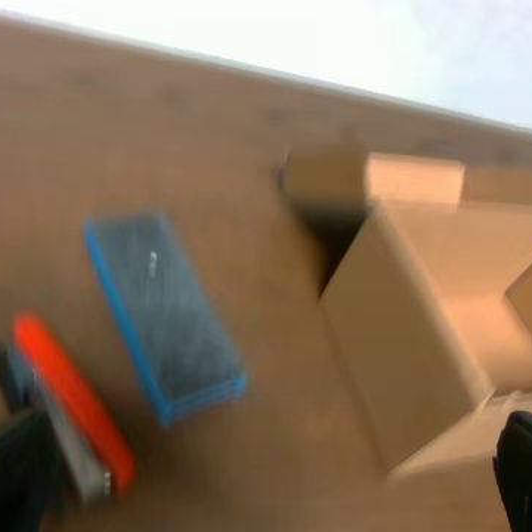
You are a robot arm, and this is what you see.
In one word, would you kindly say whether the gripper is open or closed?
Open
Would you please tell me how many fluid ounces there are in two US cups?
There are 16 US fluid ounces in two US cups.
How distant is the container at x=389, y=355 from the gripper fingertips?
20.6 centimeters.
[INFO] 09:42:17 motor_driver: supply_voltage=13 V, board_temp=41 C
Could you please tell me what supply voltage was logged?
The logged supply voltage was 13 V.
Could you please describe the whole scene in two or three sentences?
This blurry view shows a brown surface with an open cardboard box on the right and a grey block with blue edges to the left of centre. A red and grey object lies at the lower left, and dark gripper parts show at both lower edges. A bright, whitish area runs across the top.
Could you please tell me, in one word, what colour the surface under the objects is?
Brown
